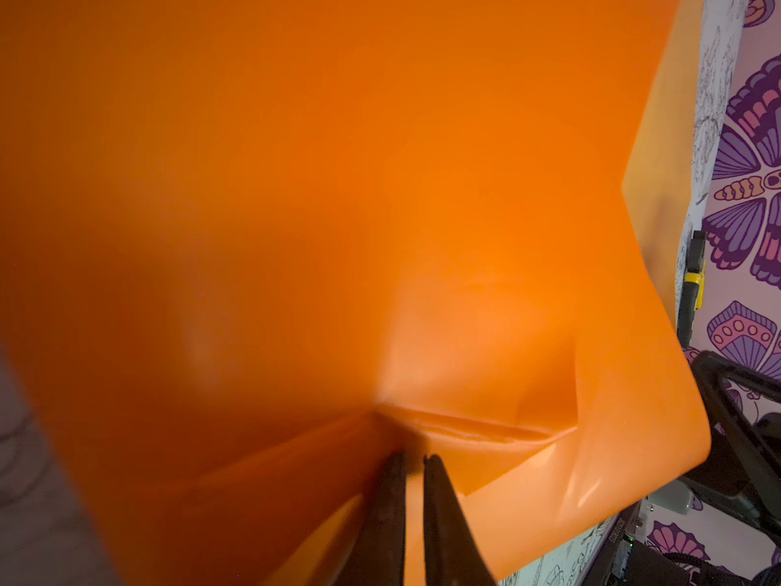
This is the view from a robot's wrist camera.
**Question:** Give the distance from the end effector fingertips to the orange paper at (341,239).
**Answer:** 6.8 centimeters

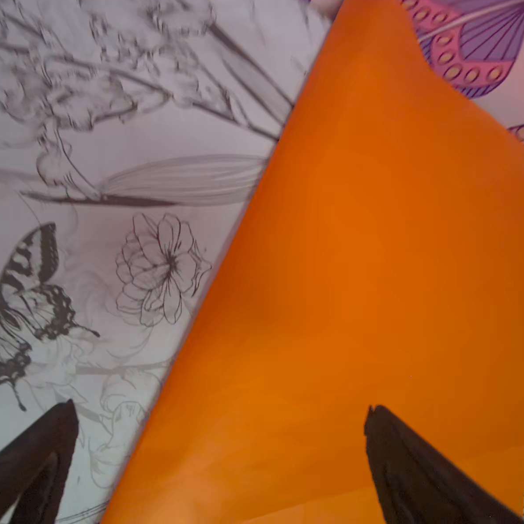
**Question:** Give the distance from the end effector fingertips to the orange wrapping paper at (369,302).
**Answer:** 16.6 centimeters

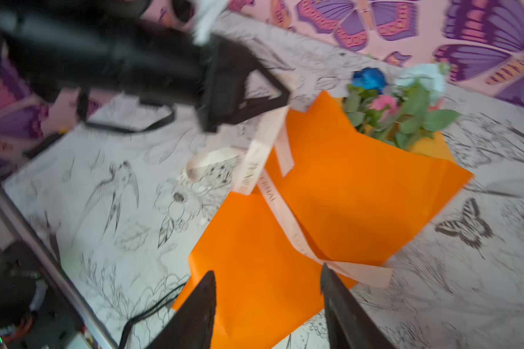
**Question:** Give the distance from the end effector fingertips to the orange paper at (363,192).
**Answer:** 26.3 centimeters

